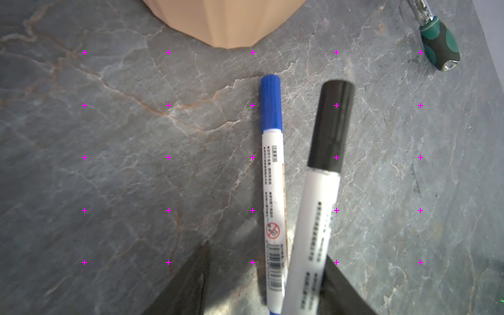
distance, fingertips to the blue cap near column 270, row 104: 8.5 centimeters
